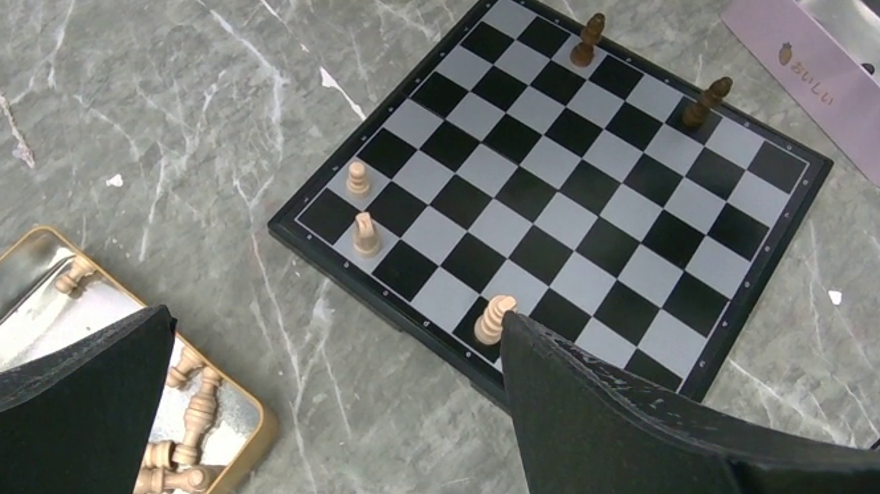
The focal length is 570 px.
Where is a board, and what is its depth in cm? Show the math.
Location: (551, 199)
Edges: (371, 115), (742, 326)
Apparent size = sqrt((742 - 371)^2 + (326 - 115)^2) = 427 px
True size ≈ 28.0 cm
Depth = focal length * true size / apparent size = 570 * 28.0 / 427 = 37.4 cm
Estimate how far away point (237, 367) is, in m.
0.364
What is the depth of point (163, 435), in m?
0.348
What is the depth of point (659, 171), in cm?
39.5
